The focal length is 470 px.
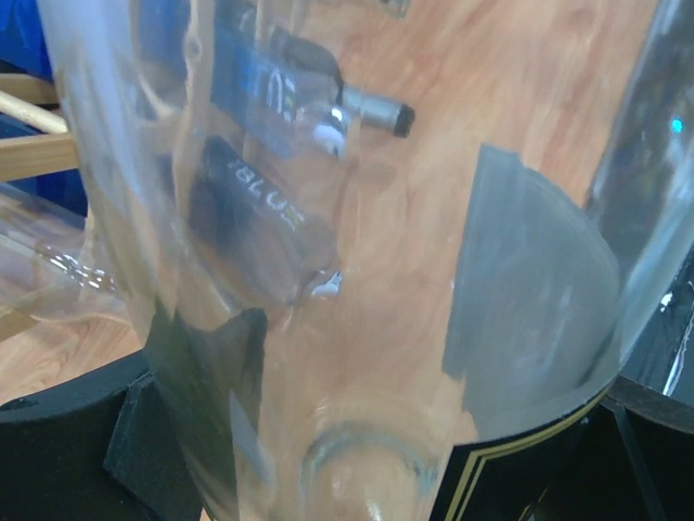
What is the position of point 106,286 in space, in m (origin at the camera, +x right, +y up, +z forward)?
(-0.138, -0.015, 0.276)

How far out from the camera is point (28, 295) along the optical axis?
0.915 ft

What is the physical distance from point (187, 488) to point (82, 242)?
23.2 cm

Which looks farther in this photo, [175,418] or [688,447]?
[175,418]

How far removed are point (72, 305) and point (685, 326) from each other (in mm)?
477

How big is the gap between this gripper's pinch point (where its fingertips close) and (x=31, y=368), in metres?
0.39

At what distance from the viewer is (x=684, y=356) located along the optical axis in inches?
15.20

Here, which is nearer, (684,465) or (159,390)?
(684,465)

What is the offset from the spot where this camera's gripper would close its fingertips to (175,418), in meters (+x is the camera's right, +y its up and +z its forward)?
(-0.043, -0.012, -0.052)

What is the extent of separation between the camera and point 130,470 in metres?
0.08

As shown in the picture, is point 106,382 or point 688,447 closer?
point 688,447

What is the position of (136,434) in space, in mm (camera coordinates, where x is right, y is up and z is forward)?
(-37, -31, 84)

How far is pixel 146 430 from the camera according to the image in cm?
8.8

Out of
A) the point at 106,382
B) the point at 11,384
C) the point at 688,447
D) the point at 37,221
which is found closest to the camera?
the point at 688,447

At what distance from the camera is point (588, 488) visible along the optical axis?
0.08 meters

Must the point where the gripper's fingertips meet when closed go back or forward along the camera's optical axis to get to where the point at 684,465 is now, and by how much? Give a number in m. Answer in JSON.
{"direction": "back", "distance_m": 0.092}

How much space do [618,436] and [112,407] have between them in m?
0.08

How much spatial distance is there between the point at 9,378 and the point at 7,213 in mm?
206

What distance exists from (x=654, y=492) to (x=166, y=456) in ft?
0.28

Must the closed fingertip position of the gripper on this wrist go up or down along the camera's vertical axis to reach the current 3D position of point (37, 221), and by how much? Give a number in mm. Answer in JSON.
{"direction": "up", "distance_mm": 43}

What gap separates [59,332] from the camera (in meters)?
0.42

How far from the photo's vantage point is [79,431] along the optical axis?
0.226 feet

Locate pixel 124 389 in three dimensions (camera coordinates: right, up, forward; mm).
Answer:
(-40, -23, 85)

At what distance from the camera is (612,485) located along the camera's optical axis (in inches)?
2.94

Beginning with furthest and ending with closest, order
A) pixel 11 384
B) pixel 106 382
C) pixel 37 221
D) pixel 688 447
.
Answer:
pixel 11 384, pixel 37 221, pixel 106 382, pixel 688 447

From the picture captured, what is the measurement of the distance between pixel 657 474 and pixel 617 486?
0.01 metres

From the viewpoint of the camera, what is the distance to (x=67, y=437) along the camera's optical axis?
0.07 metres
